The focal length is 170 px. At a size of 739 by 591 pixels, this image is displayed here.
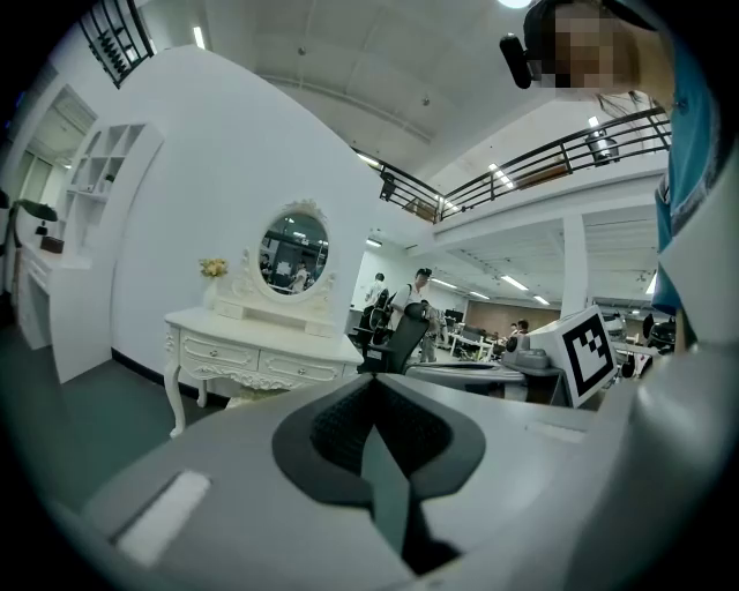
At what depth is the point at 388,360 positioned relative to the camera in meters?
1.496

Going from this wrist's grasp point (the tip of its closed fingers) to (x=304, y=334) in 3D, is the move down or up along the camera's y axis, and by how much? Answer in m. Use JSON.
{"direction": "down", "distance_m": 0.187}

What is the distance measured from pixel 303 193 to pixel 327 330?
91.7cm

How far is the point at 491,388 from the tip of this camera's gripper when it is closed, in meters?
0.096

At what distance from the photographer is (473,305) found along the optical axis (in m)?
4.928

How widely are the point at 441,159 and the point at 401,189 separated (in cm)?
179.1

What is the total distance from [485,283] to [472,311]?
3.016ft

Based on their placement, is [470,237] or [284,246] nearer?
[284,246]

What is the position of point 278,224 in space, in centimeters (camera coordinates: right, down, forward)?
(-60.8, -44.9, 101.7)

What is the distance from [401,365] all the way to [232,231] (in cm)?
157.7

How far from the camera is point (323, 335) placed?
1.018 meters

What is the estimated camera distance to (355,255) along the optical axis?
120.3cm

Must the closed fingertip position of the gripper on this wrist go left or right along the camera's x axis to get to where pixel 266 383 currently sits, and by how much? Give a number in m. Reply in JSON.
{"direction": "left", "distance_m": 0.493}

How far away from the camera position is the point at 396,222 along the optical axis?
298.5cm

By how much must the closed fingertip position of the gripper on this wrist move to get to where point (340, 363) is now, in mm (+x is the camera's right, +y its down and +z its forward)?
(-158, 277, 670)

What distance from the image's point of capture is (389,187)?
310.3 centimetres

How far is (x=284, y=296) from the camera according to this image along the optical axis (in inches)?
40.55

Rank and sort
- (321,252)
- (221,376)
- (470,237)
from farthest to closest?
1. (470,237)
2. (321,252)
3. (221,376)

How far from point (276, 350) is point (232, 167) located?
1.245 meters

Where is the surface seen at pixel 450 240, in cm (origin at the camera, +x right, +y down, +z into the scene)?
(143.1, -95.2, 293.0)

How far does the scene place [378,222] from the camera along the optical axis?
291.2 cm

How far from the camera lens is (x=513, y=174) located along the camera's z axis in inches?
77.47

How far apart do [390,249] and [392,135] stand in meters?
3.127

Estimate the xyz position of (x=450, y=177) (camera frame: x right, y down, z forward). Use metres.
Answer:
(2.186, -3.217, 4.062)

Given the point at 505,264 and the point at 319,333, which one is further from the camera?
the point at 505,264

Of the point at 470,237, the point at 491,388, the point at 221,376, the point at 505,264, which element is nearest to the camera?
the point at 491,388
